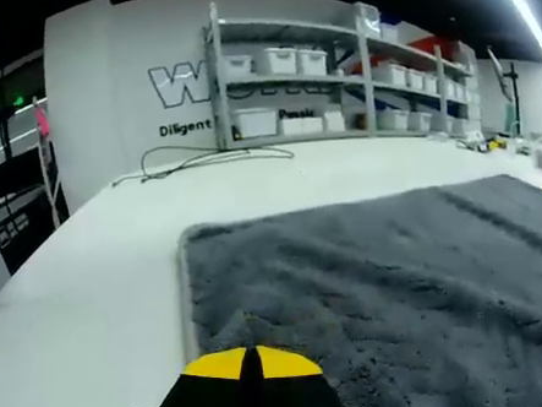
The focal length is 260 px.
In this image, which is closer: the spot at pixel (259, 63) or the spot at pixel (148, 254)? spot at pixel (148, 254)
Determine whether the spot at pixel (176, 164) is positioned farther from the camera than the spot at pixel (65, 375). yep
the spot at pixel (332, 280) further than 10 cm from cam yep
how far is the spot at pixel (65, 375) from the spot at pixel (176, 164) in real life
Report lengths in cm. Number only. 86.0
how far between the spot at pixel (259, 63) and the spot at pixel (148, 254)
Report lengths in cm. Number only. 233.5
Compute the depth of the spot at pixel (178, 33) in camera coordinates. Report lengths in cm. Number only. 219.2
